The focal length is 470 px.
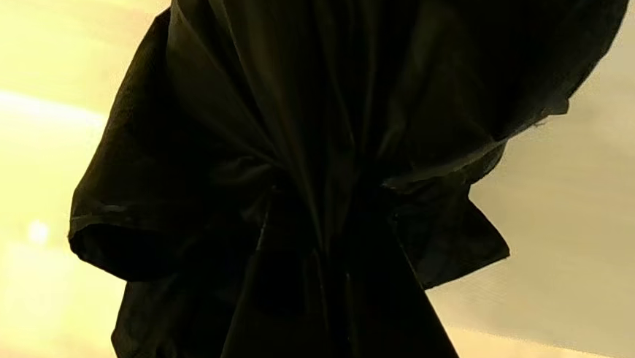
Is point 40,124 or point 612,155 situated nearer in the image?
point 40,124

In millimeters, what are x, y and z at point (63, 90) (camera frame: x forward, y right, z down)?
(179, -102, -35)

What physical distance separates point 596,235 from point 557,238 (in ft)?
0.063

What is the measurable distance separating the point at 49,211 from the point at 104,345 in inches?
6.71

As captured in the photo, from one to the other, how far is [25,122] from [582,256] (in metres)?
0.251

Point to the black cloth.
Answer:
(316, 78)

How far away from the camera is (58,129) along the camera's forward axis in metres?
0.180

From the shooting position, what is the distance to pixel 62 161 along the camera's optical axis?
18.1cm

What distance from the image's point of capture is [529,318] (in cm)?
22.6

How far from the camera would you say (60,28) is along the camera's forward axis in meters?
0.178

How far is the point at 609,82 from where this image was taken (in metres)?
0.222

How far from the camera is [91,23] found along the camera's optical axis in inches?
7.08

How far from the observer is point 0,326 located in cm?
30.0

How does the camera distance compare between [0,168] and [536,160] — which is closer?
[0,168]

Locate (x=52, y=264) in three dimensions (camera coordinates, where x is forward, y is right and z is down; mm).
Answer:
(300, -181, 58)

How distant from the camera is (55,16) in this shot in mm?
177
